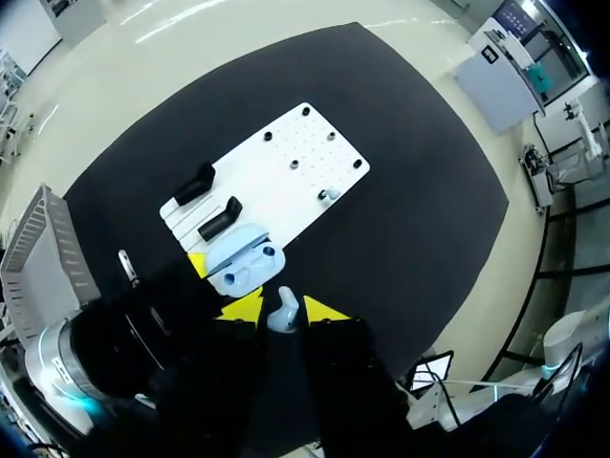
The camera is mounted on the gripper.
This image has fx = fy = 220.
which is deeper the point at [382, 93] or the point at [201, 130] point at [382, 93]
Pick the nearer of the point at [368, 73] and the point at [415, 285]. point at [415, 285]
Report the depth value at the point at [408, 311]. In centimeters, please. 32.1
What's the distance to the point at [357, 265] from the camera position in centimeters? 31.7
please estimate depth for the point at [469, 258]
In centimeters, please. 36.1
